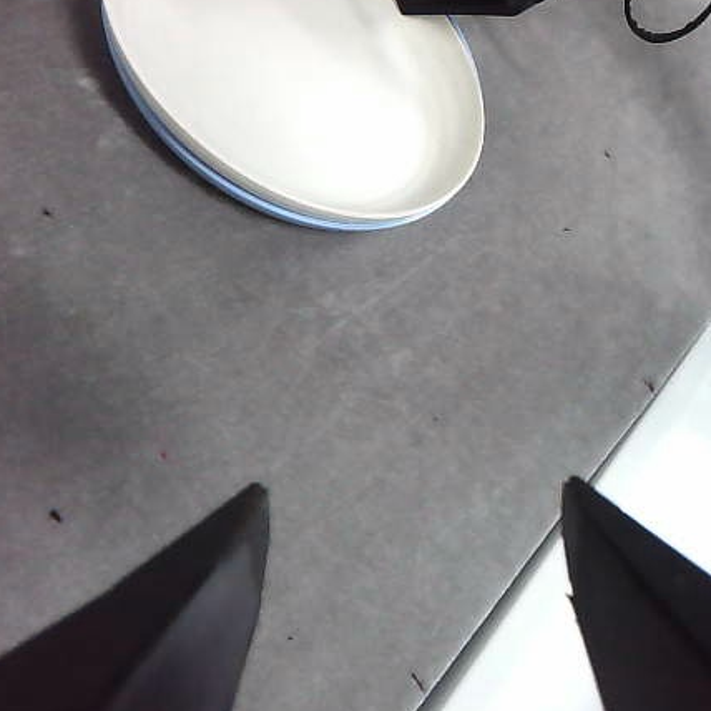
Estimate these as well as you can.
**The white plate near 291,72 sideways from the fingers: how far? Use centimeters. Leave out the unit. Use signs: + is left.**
+6.7

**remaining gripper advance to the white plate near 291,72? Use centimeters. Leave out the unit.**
30.9

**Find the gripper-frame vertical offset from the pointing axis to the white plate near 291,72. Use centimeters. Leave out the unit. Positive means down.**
-5.5

